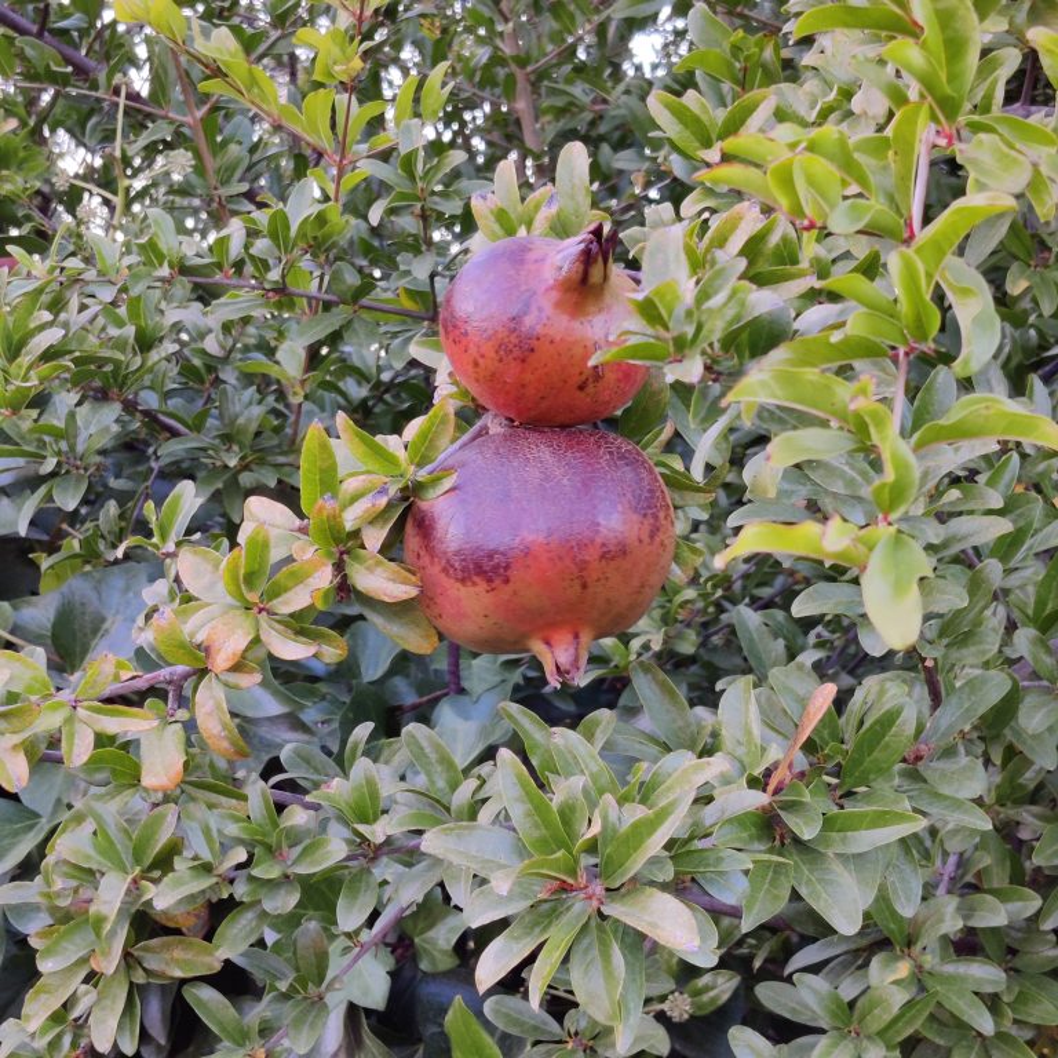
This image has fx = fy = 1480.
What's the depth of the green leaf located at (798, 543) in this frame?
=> 38.2 cm.
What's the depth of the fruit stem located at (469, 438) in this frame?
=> 51.9 cm.
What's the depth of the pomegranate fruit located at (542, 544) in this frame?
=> 46.8 cm.
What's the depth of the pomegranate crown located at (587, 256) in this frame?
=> 46.6 cm.
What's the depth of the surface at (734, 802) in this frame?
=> 48.7 cm.
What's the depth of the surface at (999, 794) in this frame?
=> 61.5 cm.
